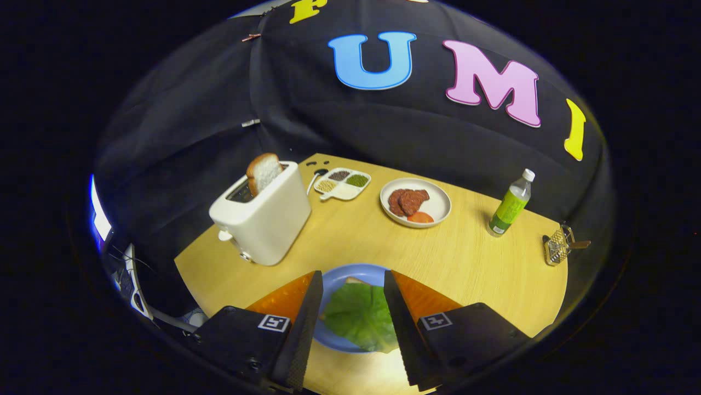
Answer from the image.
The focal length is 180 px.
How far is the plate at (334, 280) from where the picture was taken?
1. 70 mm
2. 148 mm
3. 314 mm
3.
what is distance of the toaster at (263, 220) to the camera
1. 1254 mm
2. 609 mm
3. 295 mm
3.
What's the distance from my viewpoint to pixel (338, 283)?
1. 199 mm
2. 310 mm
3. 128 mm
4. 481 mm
2.
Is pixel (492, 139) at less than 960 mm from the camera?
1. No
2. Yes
2.
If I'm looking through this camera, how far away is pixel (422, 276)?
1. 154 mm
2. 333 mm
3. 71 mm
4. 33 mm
2.
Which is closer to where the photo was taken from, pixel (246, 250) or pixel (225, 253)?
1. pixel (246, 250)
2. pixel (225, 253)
1.
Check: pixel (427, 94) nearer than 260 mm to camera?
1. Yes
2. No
2.
